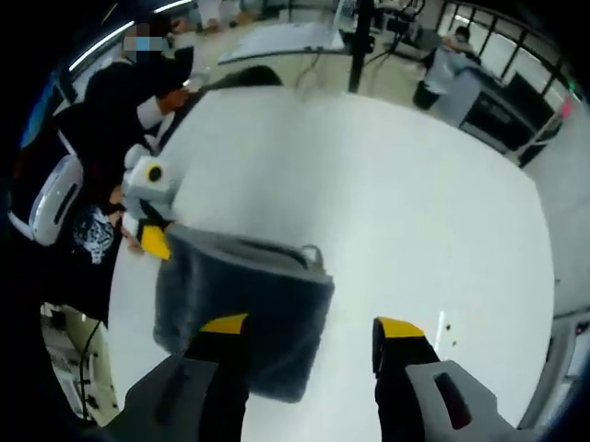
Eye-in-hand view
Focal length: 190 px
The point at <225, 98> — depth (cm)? It's about 37.7 centimeters away.
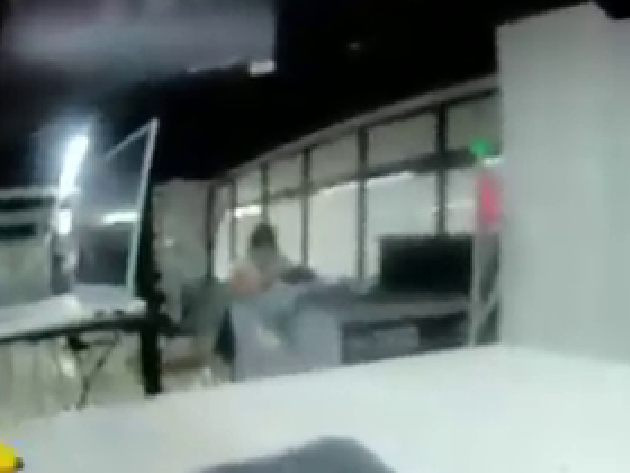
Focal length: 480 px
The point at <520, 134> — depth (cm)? It's about 275.0 centimeters away.
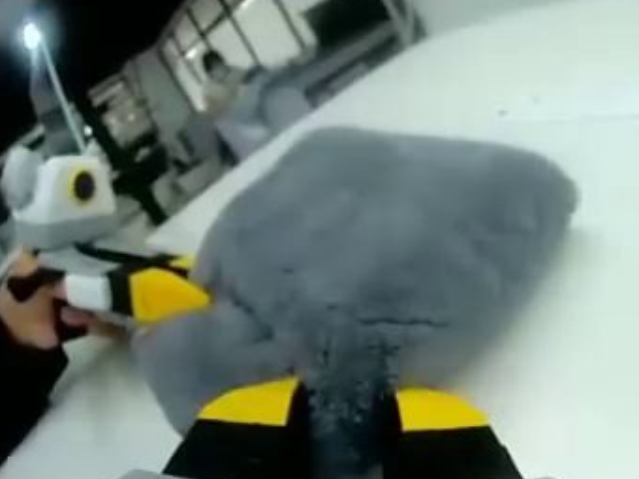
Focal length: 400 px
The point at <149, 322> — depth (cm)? It's about 20.8 centimeters away.
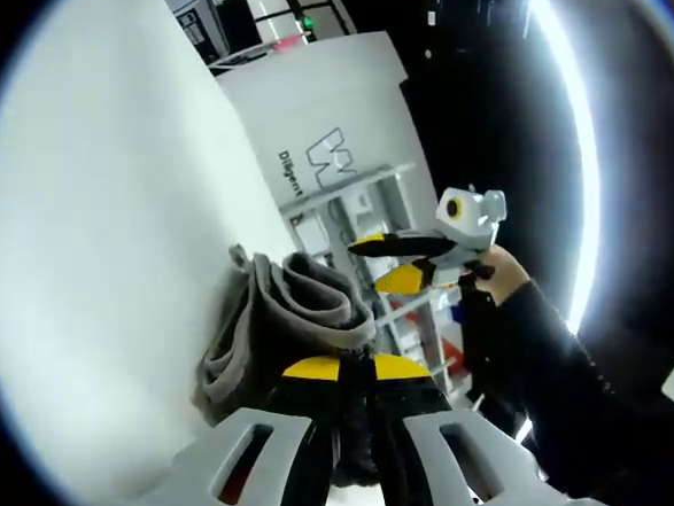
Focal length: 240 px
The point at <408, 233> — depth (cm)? It's about 32.3 centimeters away.
